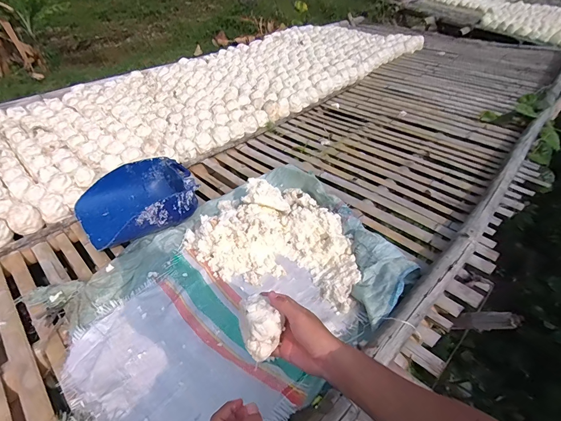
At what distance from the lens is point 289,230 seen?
3.077ft

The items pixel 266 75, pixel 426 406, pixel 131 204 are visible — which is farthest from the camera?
pixel 266 75

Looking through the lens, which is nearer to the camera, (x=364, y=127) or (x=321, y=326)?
(x=321, y=326)

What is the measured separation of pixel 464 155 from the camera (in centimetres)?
130.7

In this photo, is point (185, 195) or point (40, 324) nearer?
point (40, 324)

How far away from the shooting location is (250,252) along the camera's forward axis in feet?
2.86

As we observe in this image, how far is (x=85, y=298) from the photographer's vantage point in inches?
29.86

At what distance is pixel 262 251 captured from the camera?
2.894 ft

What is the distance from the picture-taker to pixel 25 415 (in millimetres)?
590

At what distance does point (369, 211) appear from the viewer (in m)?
1.06

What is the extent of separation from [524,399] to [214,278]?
1.19m

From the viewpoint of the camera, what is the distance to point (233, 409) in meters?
0.44

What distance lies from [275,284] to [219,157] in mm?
699

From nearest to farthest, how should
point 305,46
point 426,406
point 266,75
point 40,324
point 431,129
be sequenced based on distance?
point 426,406
point 40,324
point 431,129
point 266,75
point 305,46

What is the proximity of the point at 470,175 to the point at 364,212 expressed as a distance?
0.46 meters

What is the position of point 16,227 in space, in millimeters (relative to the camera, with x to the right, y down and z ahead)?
(-786, 50, 913)

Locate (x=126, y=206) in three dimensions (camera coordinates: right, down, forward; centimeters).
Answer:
(-51.7, -1.2, 104.8)

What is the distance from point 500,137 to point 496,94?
459mm

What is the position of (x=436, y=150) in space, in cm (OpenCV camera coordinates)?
(62.7, -24.1, 134.6)

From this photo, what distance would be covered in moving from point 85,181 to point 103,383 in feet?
2.35

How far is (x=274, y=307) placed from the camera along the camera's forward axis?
1.707 feet

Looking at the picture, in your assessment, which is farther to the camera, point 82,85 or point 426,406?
point 82,85

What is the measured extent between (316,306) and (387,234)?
1.131ft
